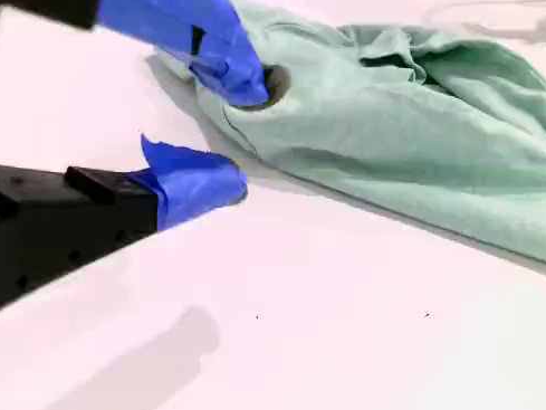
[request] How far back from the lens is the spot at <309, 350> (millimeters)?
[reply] 134 mm
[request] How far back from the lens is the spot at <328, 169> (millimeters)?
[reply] 186 mm
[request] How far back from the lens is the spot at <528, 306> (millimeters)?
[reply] 143 mm
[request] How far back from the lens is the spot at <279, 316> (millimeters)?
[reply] 143 mm
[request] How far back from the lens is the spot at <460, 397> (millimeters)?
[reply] 123 mm
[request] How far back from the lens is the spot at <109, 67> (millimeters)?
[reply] 283 mm
